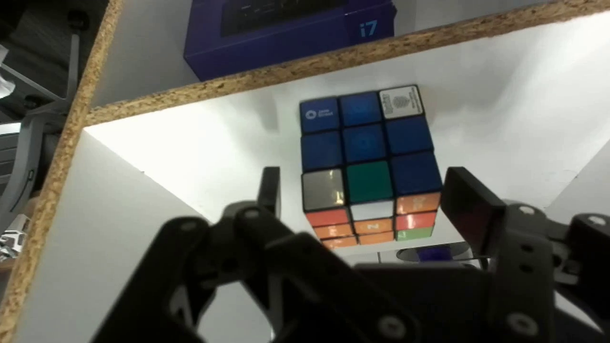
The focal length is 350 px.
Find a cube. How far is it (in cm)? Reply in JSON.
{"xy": [364, 143], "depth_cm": 16.2}
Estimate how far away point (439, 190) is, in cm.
14.8
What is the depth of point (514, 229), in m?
0.106
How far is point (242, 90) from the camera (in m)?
0.174
